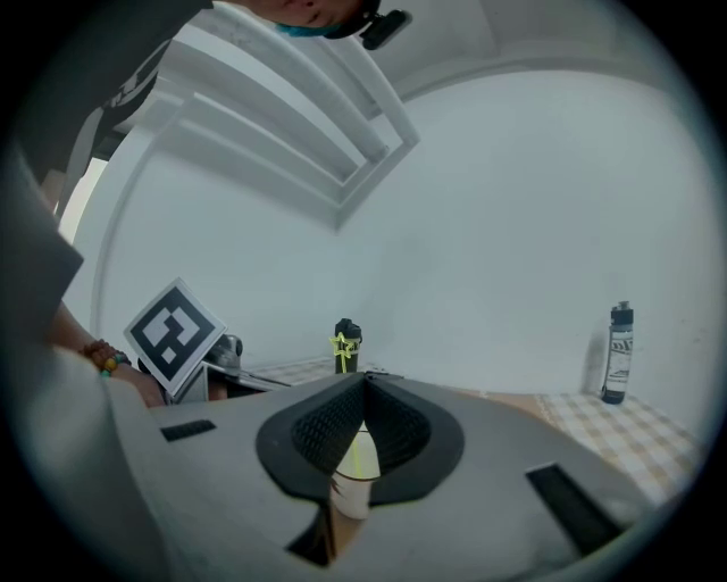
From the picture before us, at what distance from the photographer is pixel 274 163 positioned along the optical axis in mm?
663

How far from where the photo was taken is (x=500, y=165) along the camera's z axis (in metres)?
0.468

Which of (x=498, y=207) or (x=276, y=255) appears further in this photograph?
(x=276, y=255)

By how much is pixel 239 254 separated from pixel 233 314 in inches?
8.87

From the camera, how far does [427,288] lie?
23.67 inches

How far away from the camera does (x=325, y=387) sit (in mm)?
86

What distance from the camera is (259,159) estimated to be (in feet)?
1.984

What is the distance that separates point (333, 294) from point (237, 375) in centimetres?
79.1

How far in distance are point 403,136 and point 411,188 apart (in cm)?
31.7

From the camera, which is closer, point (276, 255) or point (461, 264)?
point (461, 264)

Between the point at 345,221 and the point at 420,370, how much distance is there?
2.691ft

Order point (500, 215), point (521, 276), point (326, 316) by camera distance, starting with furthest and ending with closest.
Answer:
1. point (326, 316)
2. point (500, 215)
3. point (521, 276)

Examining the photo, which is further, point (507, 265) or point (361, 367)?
point (361, 367)

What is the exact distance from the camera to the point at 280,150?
682mm

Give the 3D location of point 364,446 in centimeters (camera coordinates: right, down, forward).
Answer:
(-0.1, 28.4, 24.7)

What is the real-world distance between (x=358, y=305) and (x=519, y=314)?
619mm

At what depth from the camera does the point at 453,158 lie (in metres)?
0.586

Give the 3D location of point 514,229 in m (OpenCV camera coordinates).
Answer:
(0.489, -0.198, 0.440)

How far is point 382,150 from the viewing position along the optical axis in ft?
2.630

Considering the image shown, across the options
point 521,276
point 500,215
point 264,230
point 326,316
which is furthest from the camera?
point 326,316

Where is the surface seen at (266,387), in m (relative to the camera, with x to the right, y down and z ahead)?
(-0.077, 0.077, 0.114)

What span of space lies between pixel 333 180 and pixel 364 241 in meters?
0.514

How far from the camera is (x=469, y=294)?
51.0 centimetres
